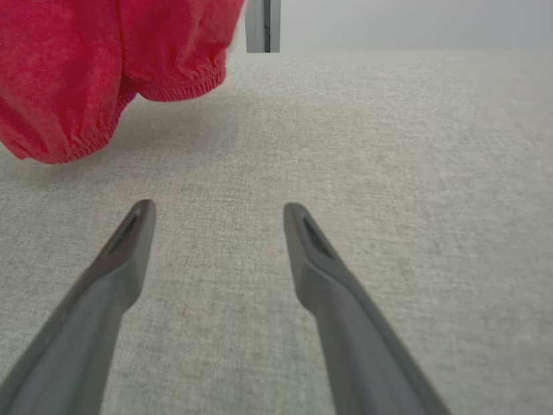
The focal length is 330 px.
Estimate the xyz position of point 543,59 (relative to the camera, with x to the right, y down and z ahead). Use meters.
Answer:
(0.233, -0.130, 0.309)

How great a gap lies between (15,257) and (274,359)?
133mm

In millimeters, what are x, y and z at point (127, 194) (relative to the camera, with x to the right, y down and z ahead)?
(-84, -7, 173)

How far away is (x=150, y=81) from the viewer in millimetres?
168

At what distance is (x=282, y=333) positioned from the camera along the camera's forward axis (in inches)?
5.02

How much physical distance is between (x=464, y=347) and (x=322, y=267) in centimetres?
7.8

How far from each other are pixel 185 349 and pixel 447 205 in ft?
0.455

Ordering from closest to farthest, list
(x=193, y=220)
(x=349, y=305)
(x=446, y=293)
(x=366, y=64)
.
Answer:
(x=349, y=305)
(x=446, y=293)
(x=193, y=220)
(x=366, y=64)

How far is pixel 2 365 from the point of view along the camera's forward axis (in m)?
0.113

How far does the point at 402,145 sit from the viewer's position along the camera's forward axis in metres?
0.206

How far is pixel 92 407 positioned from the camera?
0.192ft

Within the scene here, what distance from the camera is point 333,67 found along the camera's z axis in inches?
11.61

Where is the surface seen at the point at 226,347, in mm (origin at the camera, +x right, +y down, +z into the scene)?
(-19, 52, 123)

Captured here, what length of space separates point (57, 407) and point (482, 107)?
0.911 ft

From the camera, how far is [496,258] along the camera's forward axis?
0.153 m

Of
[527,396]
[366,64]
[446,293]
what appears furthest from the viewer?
[366,64]

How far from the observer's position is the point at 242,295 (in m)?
0.136

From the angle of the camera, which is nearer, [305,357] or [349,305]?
[349,305]

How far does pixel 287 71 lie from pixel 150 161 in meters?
0.159

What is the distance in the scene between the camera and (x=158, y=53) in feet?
0.513

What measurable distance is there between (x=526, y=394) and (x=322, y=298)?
0.090 m

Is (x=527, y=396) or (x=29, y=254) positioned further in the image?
(x=29, y=254)

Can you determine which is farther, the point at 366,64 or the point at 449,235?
the point at 366,64
